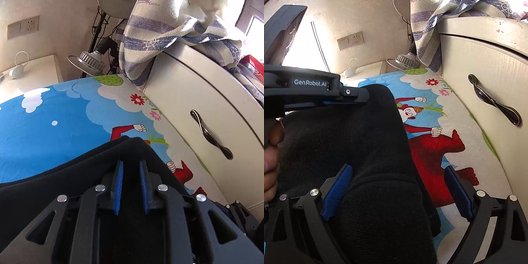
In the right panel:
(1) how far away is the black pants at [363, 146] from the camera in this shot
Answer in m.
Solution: 0.119 m
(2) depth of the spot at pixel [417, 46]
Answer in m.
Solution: 0.270 m
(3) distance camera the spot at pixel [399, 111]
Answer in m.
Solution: 0.236 m
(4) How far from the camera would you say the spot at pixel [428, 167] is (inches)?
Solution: 5.8 in
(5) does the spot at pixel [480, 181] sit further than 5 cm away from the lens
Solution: Yep
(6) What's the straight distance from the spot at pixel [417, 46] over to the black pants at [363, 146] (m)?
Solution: 0.298 m
